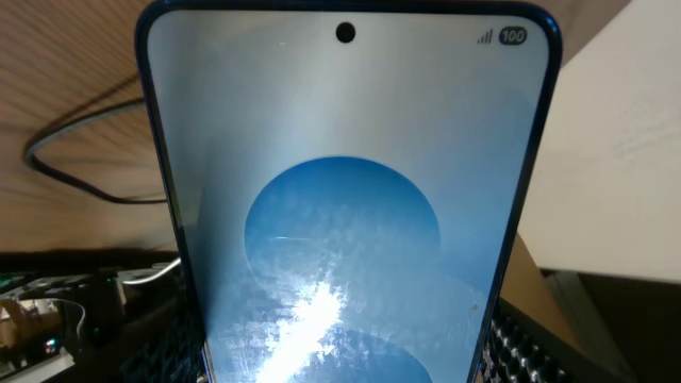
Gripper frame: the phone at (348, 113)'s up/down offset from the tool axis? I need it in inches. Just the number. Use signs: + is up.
2.2

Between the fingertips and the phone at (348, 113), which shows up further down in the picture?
the fingertips

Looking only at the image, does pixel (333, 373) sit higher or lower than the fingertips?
lower

